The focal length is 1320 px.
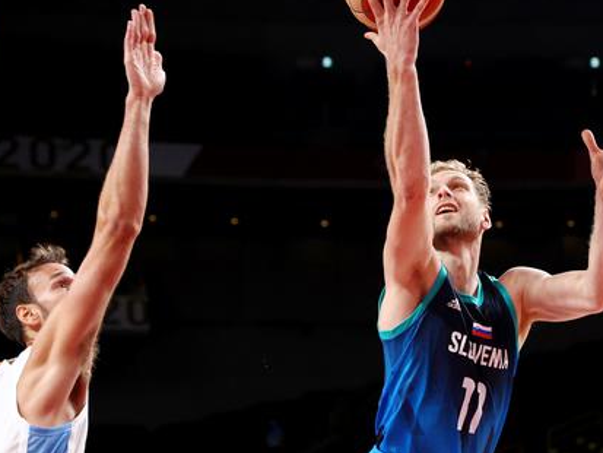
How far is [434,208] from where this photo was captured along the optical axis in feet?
15.3

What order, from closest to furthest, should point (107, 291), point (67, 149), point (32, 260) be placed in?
1. point (107, 291)
2. point (32, 260)
3. point (67, 149)

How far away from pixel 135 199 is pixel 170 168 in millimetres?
16532

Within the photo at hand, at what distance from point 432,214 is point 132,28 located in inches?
49.7

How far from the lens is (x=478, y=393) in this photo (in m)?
4.49

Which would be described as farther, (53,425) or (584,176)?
(584,176)

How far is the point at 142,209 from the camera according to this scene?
13.0 feet

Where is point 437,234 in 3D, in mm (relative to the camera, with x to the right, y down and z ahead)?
(481, 28, 4684)

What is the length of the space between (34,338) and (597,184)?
214 cm

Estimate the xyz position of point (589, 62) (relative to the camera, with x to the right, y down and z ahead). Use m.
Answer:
(4.87, -2.78, 22.40)

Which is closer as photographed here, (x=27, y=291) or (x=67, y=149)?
(x=27, y=291)

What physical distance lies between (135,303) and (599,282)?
632 inches

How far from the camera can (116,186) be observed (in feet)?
13.0

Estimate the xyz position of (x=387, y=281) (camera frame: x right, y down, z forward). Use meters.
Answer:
(0.29, 0.18, 4.42)

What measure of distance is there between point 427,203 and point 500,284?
0.77m

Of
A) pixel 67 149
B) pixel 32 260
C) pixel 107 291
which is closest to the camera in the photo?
pixel 107 291

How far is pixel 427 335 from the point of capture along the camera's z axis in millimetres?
4400

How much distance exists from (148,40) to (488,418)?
5.65 ft

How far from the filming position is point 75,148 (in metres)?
19.9

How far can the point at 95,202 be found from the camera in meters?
21.9

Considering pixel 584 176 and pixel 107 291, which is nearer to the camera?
pixel 107 291

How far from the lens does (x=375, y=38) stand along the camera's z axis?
4.44 m

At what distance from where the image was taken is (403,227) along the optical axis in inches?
167
